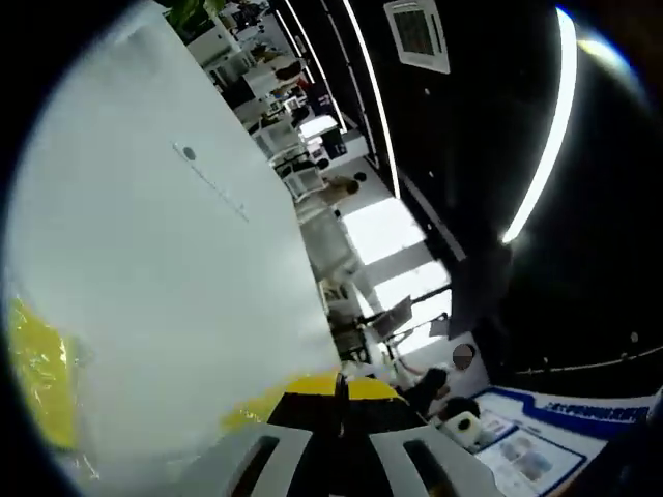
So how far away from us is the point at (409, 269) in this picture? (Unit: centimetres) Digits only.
491
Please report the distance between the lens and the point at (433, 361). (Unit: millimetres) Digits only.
3884
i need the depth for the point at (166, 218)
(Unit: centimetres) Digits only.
24
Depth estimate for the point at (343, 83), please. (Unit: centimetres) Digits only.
441
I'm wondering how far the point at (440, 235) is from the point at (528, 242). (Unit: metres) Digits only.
2.41
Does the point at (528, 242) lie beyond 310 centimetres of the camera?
Nope.
